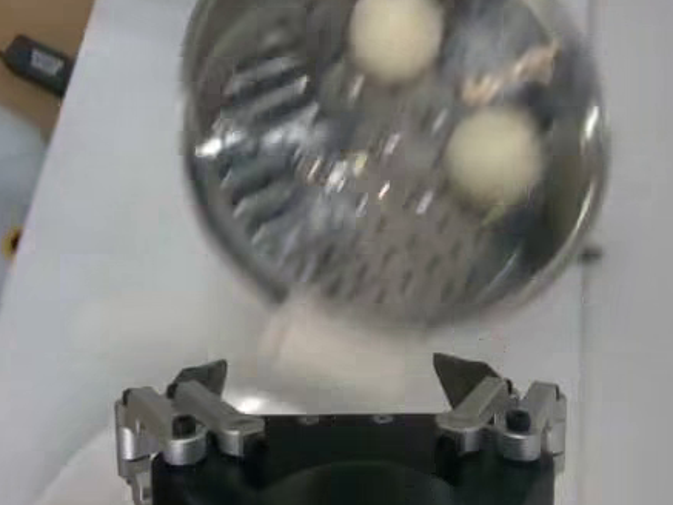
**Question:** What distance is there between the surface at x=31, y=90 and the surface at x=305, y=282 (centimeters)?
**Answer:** 117.5

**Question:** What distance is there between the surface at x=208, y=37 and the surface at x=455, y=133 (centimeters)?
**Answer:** 19.6

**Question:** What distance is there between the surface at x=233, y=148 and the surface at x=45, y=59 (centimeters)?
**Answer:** 107.1

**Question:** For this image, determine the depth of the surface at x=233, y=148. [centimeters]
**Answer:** 37.0

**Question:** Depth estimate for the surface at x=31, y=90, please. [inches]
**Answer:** 46.9

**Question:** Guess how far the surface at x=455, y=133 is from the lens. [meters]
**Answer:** 0.400

